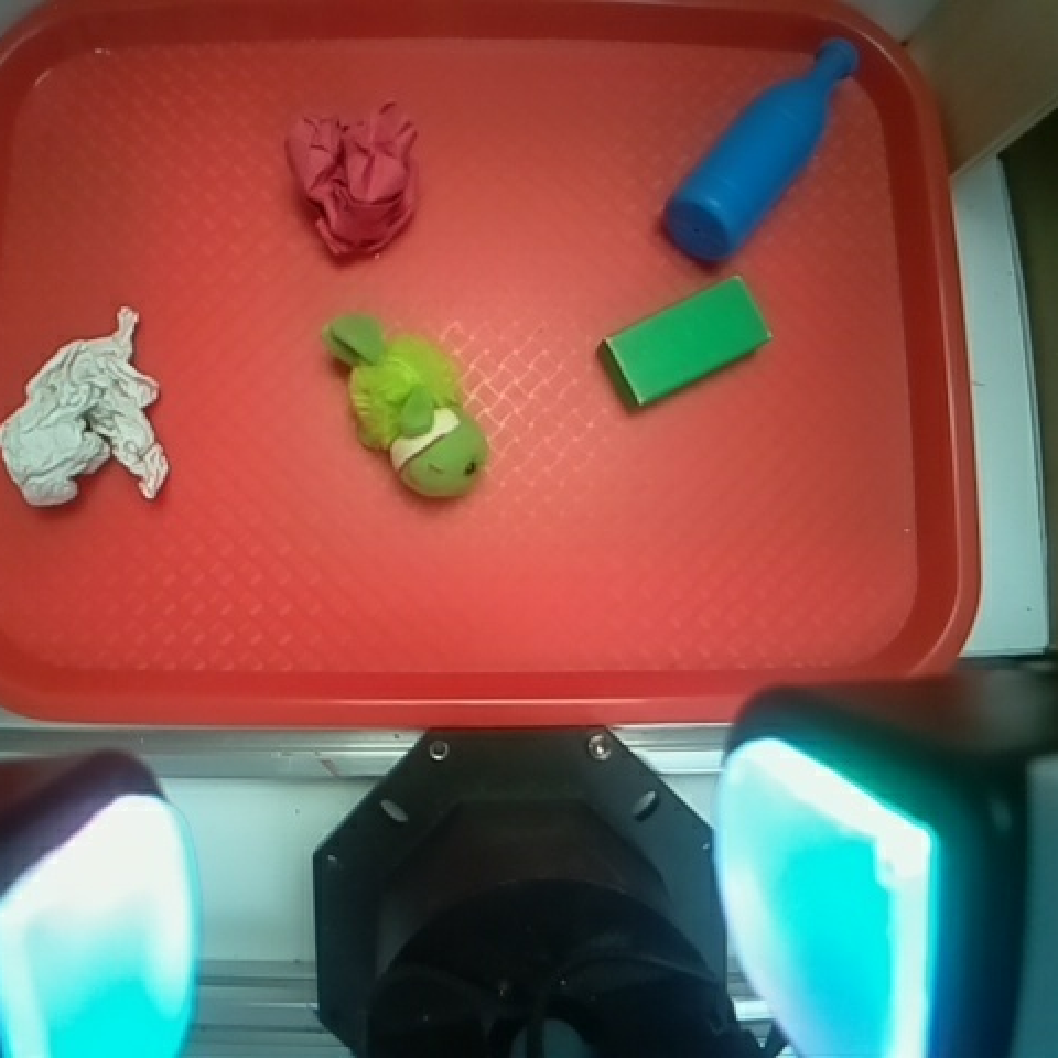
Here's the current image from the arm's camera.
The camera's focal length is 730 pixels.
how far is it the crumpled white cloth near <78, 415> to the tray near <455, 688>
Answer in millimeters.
181 mm
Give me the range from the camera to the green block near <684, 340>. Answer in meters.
0.285 m
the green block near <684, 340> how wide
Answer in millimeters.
31 mm
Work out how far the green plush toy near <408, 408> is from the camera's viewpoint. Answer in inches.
10.2 in
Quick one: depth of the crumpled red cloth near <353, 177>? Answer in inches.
10.6 in
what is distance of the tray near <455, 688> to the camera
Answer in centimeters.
27.8 cm
